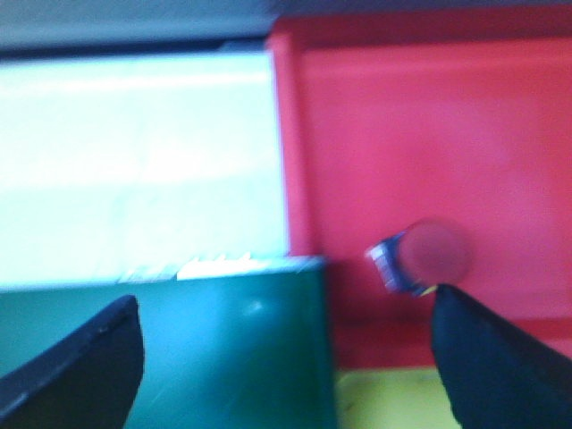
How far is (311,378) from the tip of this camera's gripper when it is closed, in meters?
0.123

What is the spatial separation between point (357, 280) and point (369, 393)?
0.072 m

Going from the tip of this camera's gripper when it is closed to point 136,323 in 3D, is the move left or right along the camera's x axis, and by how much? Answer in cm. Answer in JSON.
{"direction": "left", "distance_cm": 4.0}

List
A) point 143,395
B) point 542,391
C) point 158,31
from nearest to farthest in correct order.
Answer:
point 542,391 → point 143,395 → point 158,31

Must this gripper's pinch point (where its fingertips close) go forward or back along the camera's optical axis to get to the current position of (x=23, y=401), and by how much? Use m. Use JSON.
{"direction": "back", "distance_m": 0.047}

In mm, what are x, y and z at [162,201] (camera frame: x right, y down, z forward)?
(-86, -2, 313)

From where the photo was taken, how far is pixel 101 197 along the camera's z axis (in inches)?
12.33

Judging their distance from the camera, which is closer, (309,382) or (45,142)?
(309,382)

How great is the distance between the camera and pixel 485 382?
9.1cm

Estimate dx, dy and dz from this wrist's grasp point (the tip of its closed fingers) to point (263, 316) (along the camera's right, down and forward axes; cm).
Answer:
(-1.3, 2.7, 11.4)

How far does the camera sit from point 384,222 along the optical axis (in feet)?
1.022

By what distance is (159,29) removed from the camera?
0.321 meters

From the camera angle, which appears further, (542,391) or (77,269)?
(77,269)

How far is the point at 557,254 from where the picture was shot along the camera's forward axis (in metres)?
0.306

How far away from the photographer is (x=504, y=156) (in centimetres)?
32.1

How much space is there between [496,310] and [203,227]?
207 millimetres

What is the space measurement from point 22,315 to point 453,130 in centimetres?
29.9

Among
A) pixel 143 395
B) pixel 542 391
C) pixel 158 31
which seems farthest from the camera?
pixel 158 31

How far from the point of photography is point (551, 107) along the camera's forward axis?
1.077 feet

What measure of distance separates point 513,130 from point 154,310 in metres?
0.276

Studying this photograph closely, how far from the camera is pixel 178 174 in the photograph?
0.318m

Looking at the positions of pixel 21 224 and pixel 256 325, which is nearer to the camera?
pixel 256 325

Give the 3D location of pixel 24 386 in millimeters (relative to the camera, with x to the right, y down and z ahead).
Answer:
(-43, 31, 75)

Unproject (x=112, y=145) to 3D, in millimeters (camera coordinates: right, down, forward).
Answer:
(-124, -43, 322)

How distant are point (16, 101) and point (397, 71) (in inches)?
11.21

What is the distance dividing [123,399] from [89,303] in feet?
0.466

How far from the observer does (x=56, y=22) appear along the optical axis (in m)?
0.290
